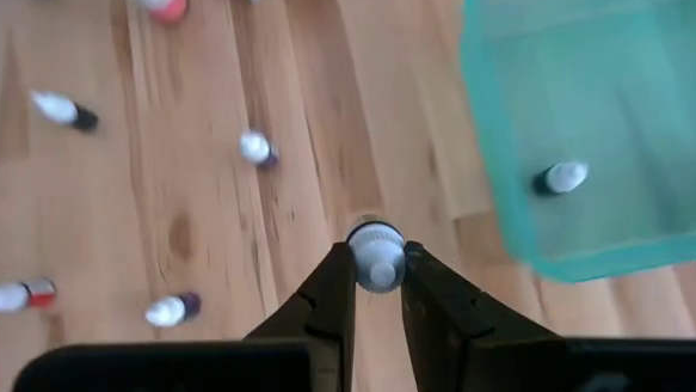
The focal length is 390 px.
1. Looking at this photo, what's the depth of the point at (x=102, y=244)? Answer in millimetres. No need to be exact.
291
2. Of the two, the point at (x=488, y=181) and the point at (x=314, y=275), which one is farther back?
point at (x=488, y=181)
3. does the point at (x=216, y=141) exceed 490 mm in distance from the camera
no
